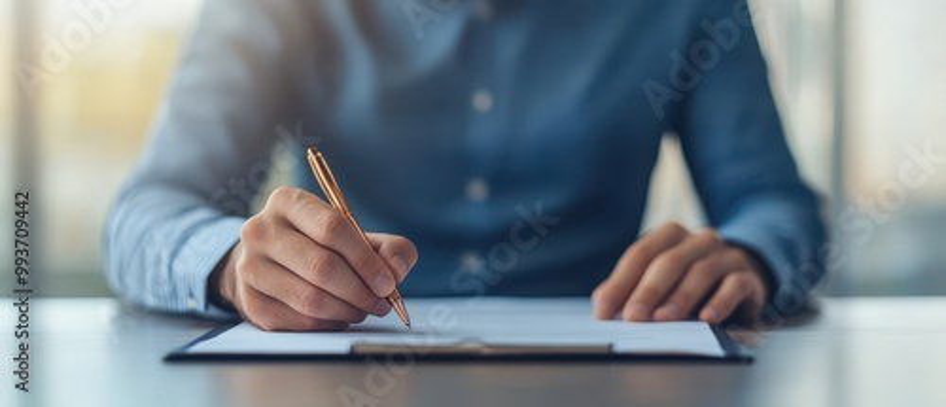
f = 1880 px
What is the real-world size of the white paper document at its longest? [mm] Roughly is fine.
306
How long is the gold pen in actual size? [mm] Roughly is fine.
121
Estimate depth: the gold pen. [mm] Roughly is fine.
1108
